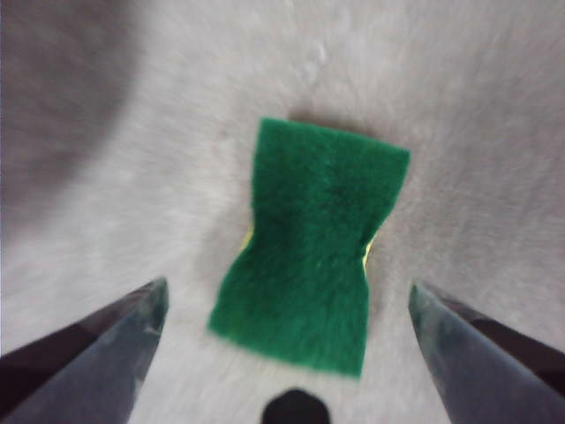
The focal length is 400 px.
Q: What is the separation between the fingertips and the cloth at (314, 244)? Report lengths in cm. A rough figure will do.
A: 4
